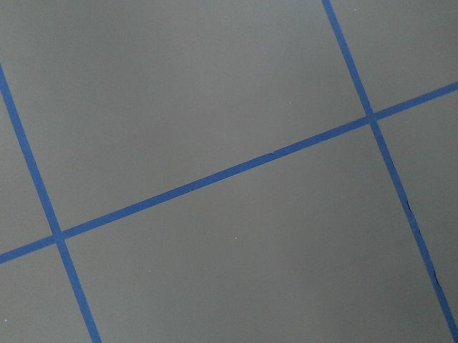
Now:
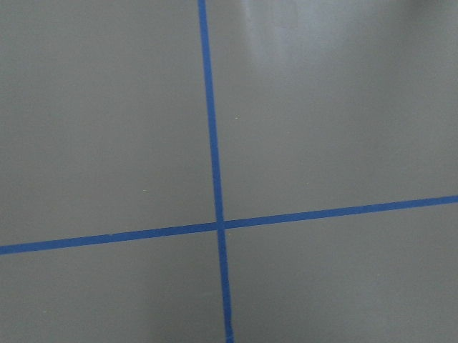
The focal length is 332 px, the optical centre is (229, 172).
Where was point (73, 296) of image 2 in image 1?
[255, 218]
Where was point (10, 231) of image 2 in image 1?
[180, 172]
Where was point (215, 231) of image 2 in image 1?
[368, 125]
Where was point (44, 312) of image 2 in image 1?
[234, 239]
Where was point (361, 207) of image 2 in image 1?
out of view
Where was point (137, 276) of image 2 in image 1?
[308, 185]
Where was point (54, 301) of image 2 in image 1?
[240, 227]
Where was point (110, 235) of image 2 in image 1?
[272, 153]
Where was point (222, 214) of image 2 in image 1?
[370, 107]
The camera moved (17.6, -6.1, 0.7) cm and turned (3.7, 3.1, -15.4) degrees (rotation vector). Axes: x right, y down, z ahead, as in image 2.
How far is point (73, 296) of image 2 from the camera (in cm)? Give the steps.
Match in image 1: (255, 218)
Lens distortion: small
With the camera's turn undone = (255, 218) rotated by (-3.7, -3.1, 15.4) degrees = (221, 243)
Parallax in x = 221 - 73 = 148 px
Pixels from centre = 221 - 229 = -8 px
Depth = (focal length · move right - pixels from centre · move ahead) / parallax = (332 · 17.6 - (-8) · 0.7) / 148 = (5843.2 - (-5.6)) / 148 = 5848.8 / 148 = 39.5 cm
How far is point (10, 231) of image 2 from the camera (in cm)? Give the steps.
Match in image 1: (180, 172)
Lens distortion: small
With the camera's turn undone = (180, 172) rotated by (-3.7, -3.1, 15.4) degrees = (161, 178)
Parallax in x = 161 - 10 = 151 px
Pixels from centre = 161 - 229 = -68 px
Depth = (focal length · move right - pixels from centre · move ahead) / parallax = (332 · 17.6 - (-68) · 0.7) / 151 = (5843.2 - (-47.6)) / 151 = 5890.8 / 151 = 39.0 cm
